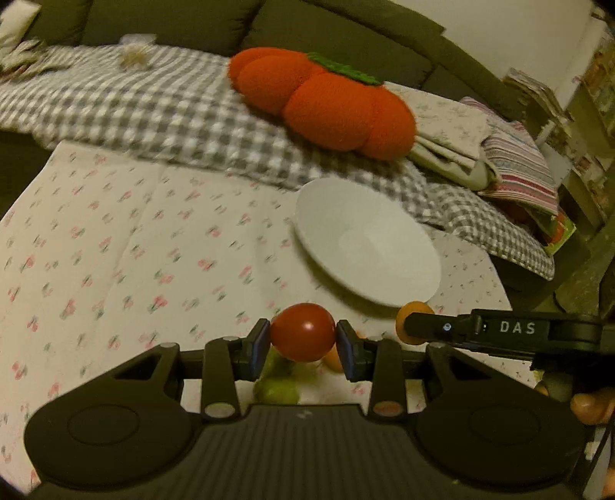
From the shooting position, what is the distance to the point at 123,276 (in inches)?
9.00

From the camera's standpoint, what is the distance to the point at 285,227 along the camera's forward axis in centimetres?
35.2

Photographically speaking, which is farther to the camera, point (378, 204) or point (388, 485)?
point (378, 204)

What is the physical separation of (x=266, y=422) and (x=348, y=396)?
20.7 cm

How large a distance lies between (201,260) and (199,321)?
68mm

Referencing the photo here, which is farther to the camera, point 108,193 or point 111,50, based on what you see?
point 111,50

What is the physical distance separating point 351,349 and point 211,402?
0.063 meters

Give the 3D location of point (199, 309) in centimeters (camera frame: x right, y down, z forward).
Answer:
(-9.3, 4.5, 24.2)

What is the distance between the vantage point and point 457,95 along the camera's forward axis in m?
0.796

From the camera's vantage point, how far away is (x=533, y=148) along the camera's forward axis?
625 mm

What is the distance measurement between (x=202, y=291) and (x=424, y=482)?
248 mm

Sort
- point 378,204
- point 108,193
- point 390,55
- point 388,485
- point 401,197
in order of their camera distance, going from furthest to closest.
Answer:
point 390,55 → point 401,197 → point 378,204 → point 108,193 → point 388,485

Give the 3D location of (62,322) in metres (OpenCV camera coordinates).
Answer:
(-0.204, 0.054, 0.173)

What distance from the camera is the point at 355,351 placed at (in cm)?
10.7

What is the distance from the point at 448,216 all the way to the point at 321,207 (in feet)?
1.117

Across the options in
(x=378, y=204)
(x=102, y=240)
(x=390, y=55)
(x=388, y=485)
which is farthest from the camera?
(x=390, y=55)

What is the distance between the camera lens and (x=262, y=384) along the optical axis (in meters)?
0.199

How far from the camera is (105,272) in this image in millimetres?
222

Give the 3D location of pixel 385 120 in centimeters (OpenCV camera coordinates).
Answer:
(12.5, -21.3, 39.3)

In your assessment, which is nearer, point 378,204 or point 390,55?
point 378,204

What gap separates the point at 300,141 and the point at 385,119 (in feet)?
0.450

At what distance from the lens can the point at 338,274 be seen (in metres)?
0.293

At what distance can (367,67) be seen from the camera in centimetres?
71.7
